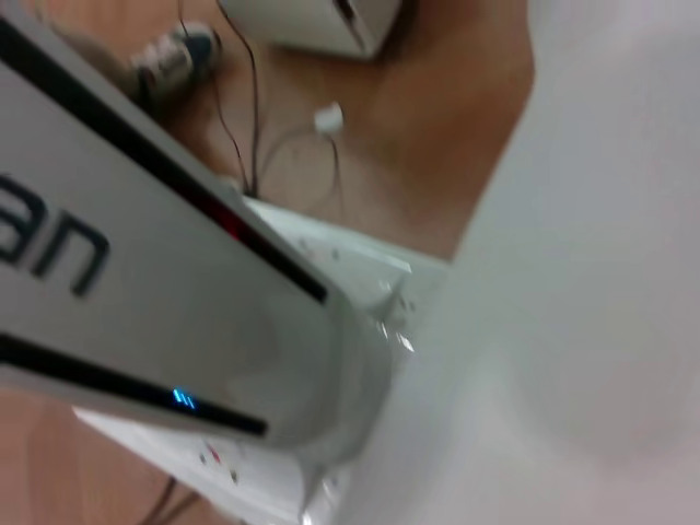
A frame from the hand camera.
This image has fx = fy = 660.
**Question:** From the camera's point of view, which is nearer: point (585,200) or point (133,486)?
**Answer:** point (585,200)

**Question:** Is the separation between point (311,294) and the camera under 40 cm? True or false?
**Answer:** false

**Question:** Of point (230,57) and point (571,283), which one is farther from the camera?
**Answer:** point (230,57)

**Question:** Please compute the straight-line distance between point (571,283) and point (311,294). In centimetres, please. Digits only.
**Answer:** 36.7

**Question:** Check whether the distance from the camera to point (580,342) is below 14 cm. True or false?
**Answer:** false

